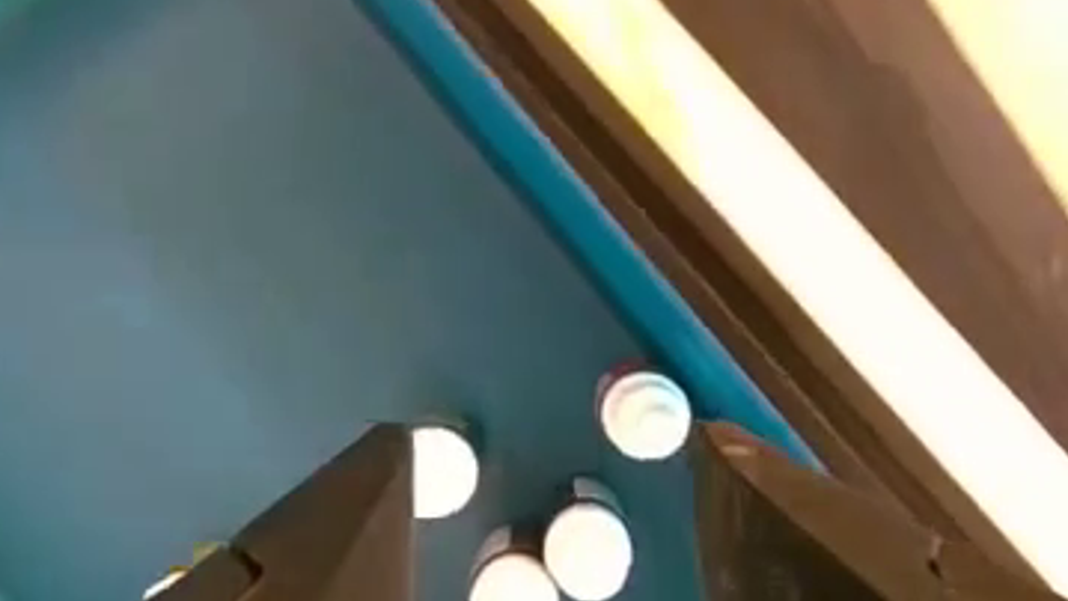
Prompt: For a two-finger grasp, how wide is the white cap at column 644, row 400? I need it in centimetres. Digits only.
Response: 1.8

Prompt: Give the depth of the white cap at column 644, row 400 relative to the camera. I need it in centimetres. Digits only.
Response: 19.1

